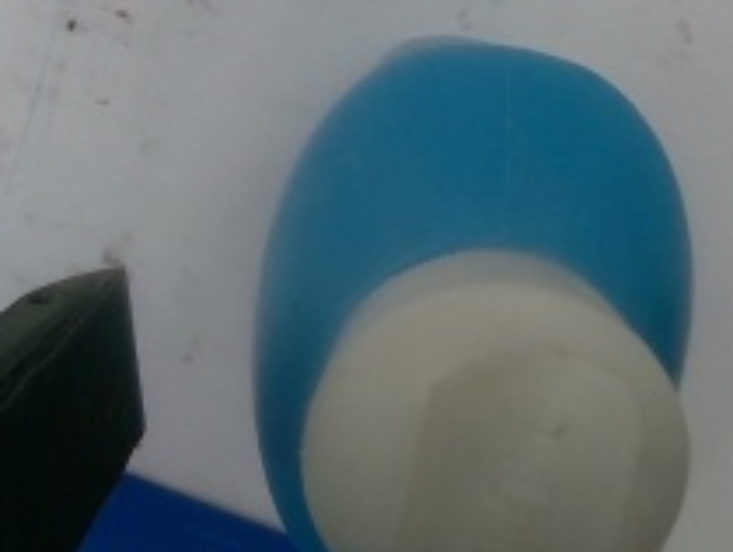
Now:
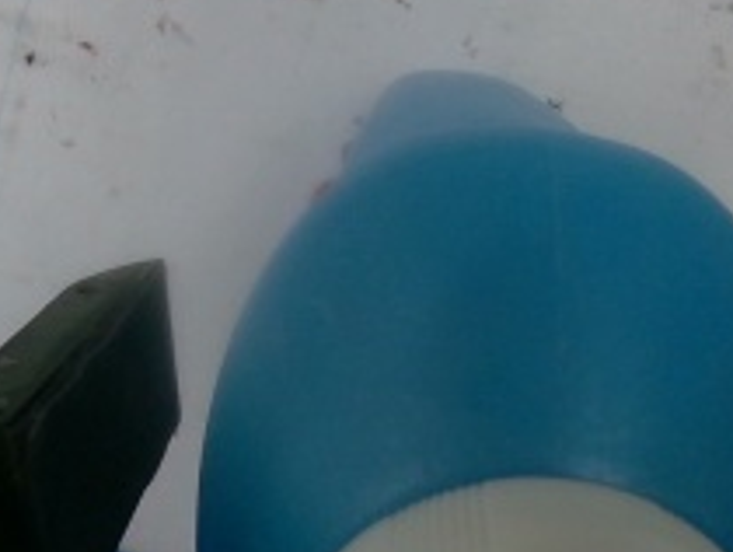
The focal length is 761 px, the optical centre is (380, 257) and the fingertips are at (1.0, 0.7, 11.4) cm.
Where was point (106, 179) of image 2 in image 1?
[138, 135]
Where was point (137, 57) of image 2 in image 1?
[168, 25]
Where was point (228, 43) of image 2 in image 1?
[249, 14]
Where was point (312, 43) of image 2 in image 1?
[324, 14]
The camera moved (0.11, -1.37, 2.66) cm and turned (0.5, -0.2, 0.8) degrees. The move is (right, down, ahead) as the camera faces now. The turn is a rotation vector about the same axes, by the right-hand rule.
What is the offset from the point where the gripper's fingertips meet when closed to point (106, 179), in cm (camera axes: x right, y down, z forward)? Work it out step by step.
In image 1: (138, 135)
Lens distortion: small
With the camera's turn undone = (138, 135) rotated by (-0.5, 0.2, -0.8) degrees = (140, 145)
Parallax in x = 140 - 106 = 34 px
Pixels from centre = 140 - 380 = -240 px
Depth = (focal length * move right - pixels from centre * move ahead) / parallax = (761 * 0.11 - (-240) * 2.66) / 34 = (83.71 - (-638.4)) / 34 = 722.11 / 34 = 21.2 cm
Right of the camera = (x - centre x) * depth / focal length = (106 - 380) * 21.2 / 761 = -7.6 cm
Down from the camera = (y - centre y) * depth / focal length = (179 - 257) * 21.2 / 761 = -2.2 cm
From the fingertips = (right, down, depth) - fingertips = (-7.6, -2.2, 21.2) - (1.0, 0.7, 11.4) = (-8.6, -2.9, 9.8) cm
Is that point where the fingertips would close? no
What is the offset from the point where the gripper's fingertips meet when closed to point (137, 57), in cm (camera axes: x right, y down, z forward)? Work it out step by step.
In image 1: (168, 25)
Lens distortion: small
With the camera's turn undone = (168, 25) rotated by (-0.5, 0.2, -0.8) degrees = (168, 35)
Parallax in x = 168 - 137 = 31 px
Pixels from centre = 168 - 380 = -212 px
Depth = (focal length * move right - pixels from centre * move ahead) / parallax = (761 * 0.11 - (-212) * 2.66) / 31 = (83.71 - (-563.92)) / 31 = 647.63 / 31 = 20.9 cm
Right of the camera = (x - centre x) * depth / focal length = (137 - 380) * 20.9 / 761 = -6.7 cm
Down from the camera = (y - centre y) * depth / focal length = (57 - 257) * 20.9 / 761 = -5.5 cm
From the fingertips = (right, down, depth) - fingertips = (-6.7, -5.5, 20.9) - (1.0, 0.7, 11.4) = (-7.7, -6.2, 9.5) cm
Is that point where the fingertips would close? no
